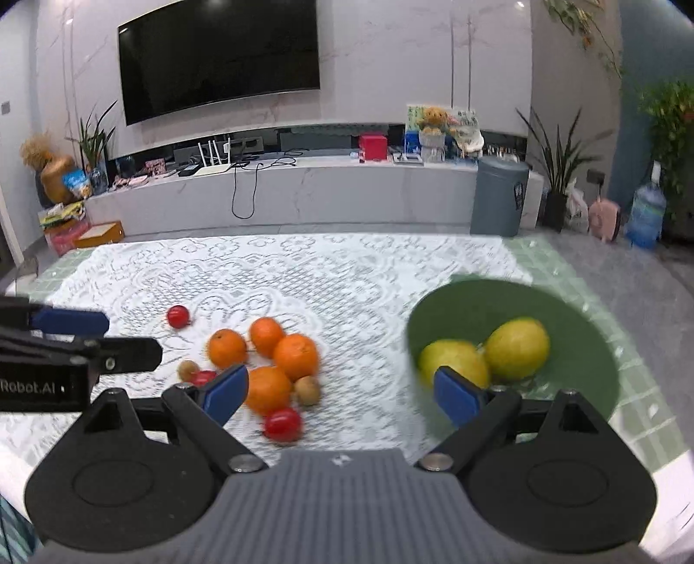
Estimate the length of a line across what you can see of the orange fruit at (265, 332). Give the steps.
True size: about 3.8 cm
Edges: (255, 350), (274, 319)
Size in pixels = sqrt((274 - 255)^2 + (350 - 319)^2) = 36 px
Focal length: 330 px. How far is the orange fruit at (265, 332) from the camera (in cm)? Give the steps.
Depth = focal length * true size / size in pixels = 330 * 3.8 / 36 = 34.8 cm
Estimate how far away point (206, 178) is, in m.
1.552
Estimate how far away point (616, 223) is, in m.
1.419
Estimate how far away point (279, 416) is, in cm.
25.4
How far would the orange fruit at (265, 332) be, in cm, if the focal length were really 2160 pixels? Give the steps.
Depth = focal length * true size / size in pixels = 2160 * 3.8 / 36 = 228.0 cm
